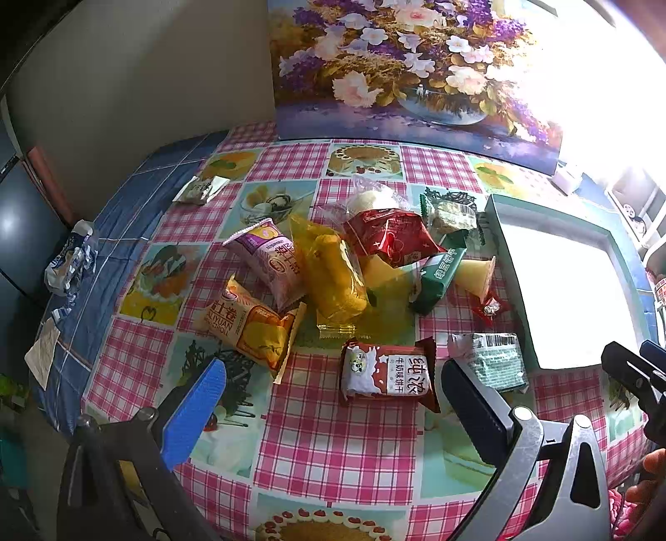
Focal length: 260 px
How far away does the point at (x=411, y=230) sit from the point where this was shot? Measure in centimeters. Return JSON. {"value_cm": 21.5}
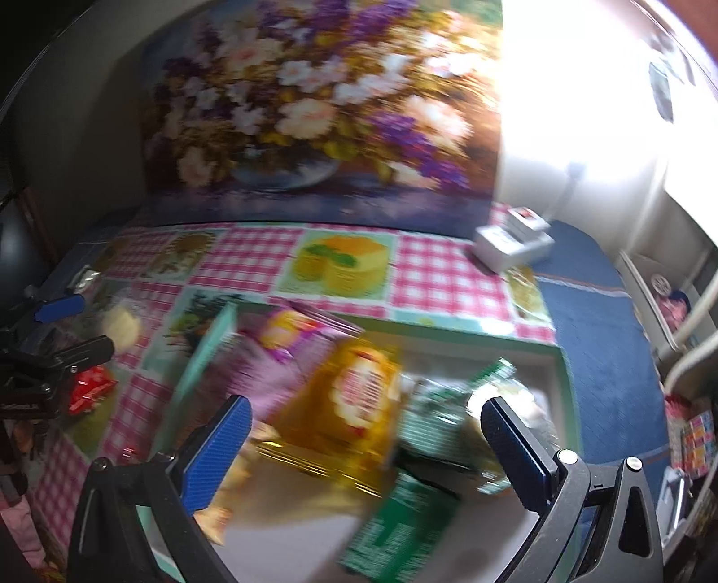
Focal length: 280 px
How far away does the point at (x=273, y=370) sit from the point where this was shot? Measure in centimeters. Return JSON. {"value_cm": 14.8}
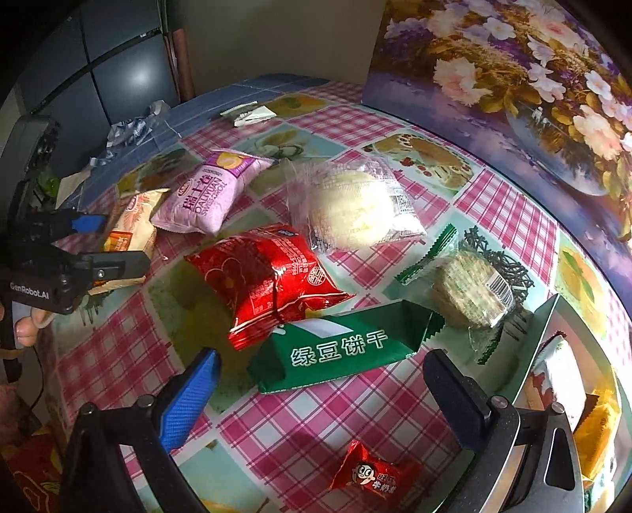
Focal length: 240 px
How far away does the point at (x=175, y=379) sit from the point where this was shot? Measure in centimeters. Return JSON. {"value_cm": 7.7}
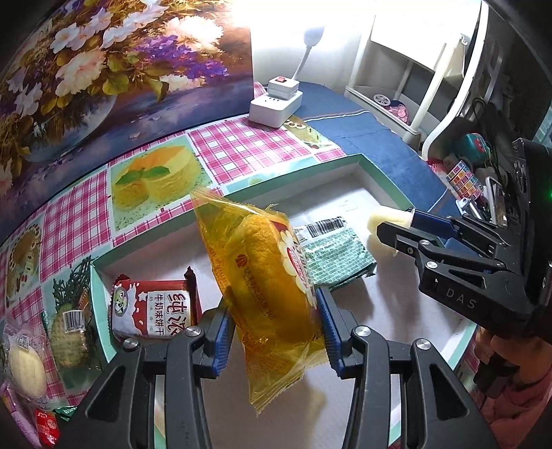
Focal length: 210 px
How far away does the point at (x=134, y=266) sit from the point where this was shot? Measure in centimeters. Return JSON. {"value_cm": 14.5}
